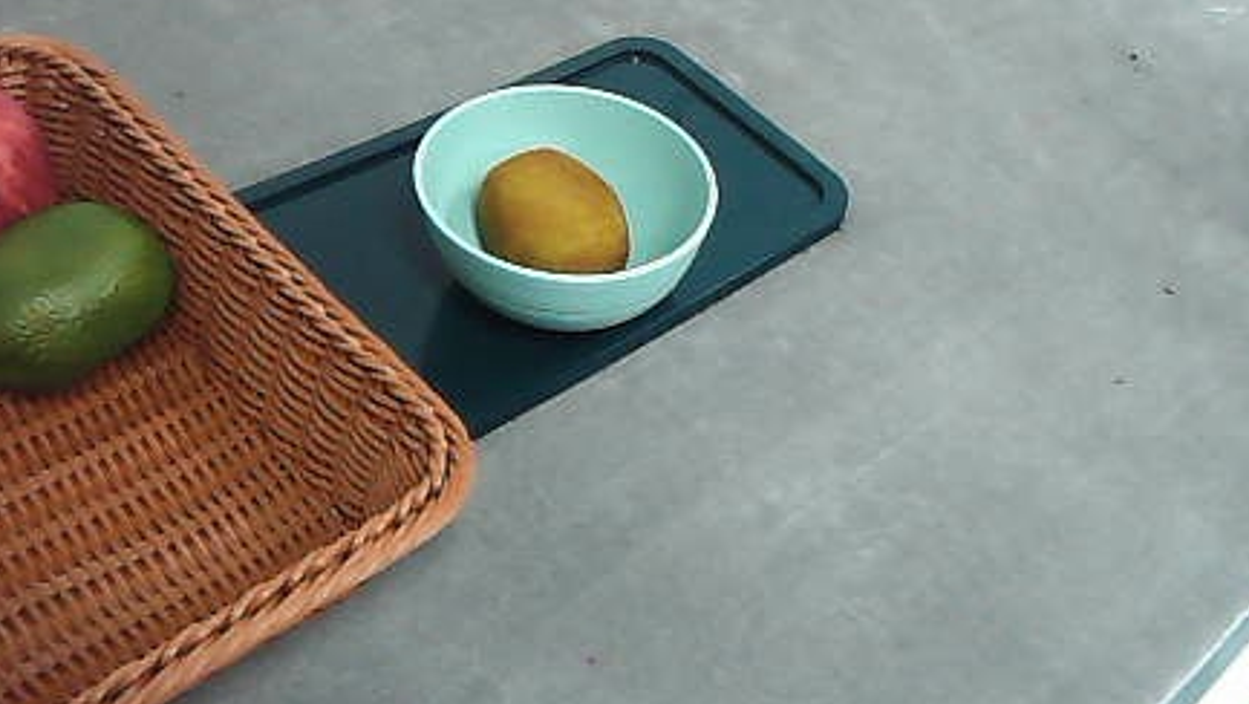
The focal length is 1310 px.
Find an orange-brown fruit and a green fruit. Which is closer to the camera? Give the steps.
Orange-brown fruit: pixel (552, 209), depth ≈ 52.8 cm
Green fruit: pixel (53, 292), depth ≈ 44.7 cm
Depths: 44.7 < 52.8
Answer: green fruit
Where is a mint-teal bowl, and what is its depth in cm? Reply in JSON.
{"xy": [656, 269], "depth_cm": 52.0}
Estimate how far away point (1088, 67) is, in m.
0.75
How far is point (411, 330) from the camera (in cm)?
53.9
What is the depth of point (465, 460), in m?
0.43
